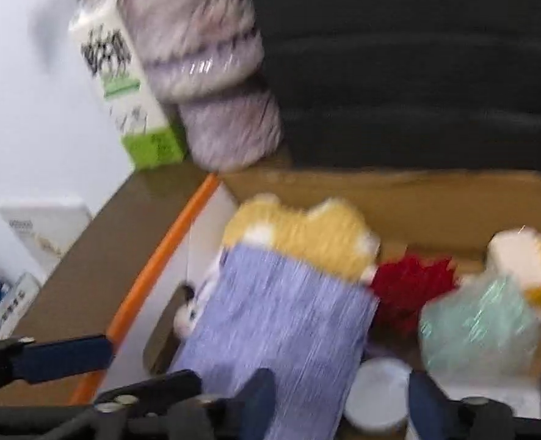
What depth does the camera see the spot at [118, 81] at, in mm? 460 mm
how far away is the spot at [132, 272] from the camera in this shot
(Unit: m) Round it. 0.39 m
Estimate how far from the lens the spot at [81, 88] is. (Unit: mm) 637 mm
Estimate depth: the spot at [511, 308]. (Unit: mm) 186 mm
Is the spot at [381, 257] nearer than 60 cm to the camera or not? Yes
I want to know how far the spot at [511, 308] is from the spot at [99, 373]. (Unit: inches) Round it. 8 in
